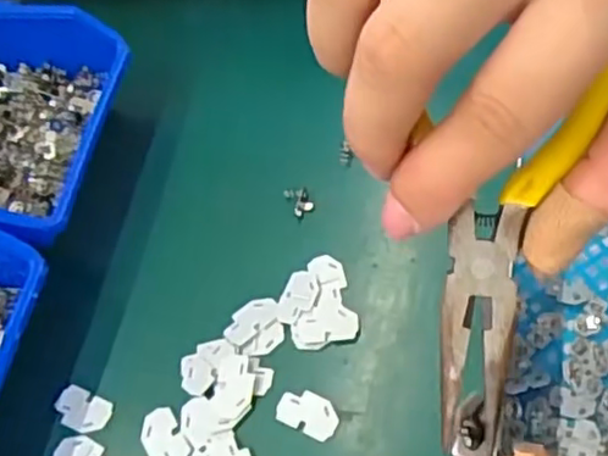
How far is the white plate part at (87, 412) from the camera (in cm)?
32.9
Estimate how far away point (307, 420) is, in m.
0.313
